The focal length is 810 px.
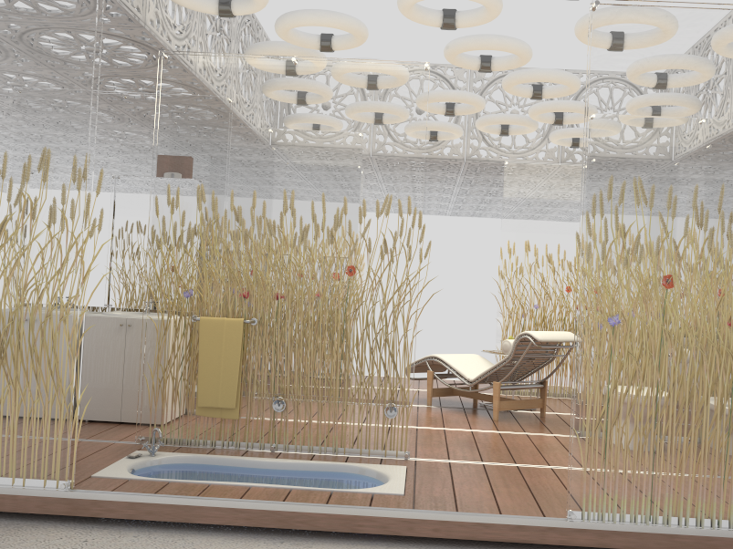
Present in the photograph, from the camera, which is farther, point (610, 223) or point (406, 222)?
point (406, 222)

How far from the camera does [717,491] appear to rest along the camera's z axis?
3.90m

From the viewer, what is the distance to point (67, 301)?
4.15 meters

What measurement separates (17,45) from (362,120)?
2.09 m

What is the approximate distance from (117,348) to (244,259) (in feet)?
4.73

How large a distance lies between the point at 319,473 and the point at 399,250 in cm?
150

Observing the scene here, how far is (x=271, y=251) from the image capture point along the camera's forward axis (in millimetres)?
5345

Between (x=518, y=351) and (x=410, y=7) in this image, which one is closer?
(x=410, y=7)

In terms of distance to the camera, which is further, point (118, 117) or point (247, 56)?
point (118, 117)

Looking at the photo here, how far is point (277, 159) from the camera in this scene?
5355 mm

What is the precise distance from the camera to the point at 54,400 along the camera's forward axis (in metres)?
4.14

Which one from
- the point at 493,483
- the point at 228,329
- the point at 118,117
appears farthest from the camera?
the point at 118,117

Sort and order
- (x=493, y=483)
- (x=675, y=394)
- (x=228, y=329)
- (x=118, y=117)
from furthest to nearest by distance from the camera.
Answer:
1. (x=118, y=117)
2. (x=228, y=329)
3. (x=493, y=483)
4. (x=675, y=394)

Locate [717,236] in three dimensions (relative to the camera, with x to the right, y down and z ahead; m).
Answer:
(1.74, -0.19, 3.93)

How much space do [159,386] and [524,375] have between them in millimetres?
3580

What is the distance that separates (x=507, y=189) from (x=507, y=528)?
552 cm

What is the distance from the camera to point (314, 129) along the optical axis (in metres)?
5.34

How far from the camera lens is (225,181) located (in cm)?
537

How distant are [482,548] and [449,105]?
5.52 m

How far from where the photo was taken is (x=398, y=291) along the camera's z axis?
528cm

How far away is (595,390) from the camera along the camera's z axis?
156 inches

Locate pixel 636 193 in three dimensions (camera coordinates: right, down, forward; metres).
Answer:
(1.34, -0.40, 3.96)

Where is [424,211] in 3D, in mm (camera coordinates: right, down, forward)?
(1225, -1329, 16904)
